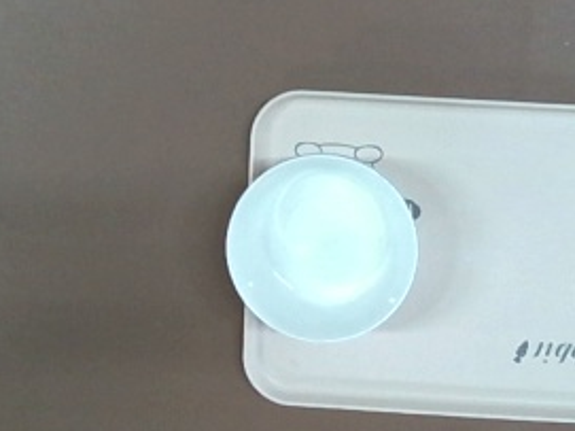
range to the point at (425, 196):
556 millimeters.
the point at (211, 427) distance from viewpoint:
599 millimeters.
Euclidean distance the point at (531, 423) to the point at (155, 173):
316 millimeters.
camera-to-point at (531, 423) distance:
578 millimeters.
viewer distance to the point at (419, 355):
576 millimeters.
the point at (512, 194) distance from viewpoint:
550 millimeters.
